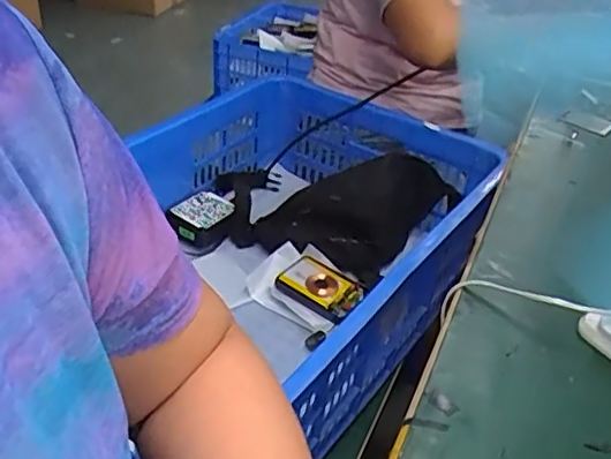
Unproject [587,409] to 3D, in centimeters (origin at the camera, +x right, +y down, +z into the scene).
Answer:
(20.1, 12.8, 46.6)

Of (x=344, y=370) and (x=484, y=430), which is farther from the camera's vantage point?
(x=344, y=370)

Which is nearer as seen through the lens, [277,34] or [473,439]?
[473,439]

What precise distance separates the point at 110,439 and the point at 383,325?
1.406 feet

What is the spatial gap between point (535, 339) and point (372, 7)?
65.6 centimetres

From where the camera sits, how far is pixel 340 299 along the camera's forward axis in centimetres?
81.0

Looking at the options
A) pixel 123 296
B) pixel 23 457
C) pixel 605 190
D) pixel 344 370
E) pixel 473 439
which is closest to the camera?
pixel 23 457

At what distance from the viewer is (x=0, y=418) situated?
22.7cm

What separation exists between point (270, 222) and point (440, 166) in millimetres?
251

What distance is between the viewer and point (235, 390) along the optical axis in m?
0.373

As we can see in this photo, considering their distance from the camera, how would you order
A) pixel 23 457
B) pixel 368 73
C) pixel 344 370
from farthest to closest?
pixel 368 73 → pixel 344 370 → pixel 23 457

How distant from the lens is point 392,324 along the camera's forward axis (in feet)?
2.305

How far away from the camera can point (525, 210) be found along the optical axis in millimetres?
670

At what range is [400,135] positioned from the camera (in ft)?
3.091

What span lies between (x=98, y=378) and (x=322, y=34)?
95.4 cm

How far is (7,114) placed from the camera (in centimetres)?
24.6

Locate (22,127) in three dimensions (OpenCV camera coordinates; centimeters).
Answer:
(-10.8, -3.9, 25.0)

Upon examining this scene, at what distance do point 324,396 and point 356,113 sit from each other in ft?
1.564

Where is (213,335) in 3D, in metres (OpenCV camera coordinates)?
(-0.056, 0.064, 0.399)

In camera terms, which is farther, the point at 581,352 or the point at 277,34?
the point at 277,34

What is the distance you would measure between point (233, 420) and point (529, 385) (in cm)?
23.9

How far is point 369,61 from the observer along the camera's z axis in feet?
3.657

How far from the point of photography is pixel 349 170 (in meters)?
0.962
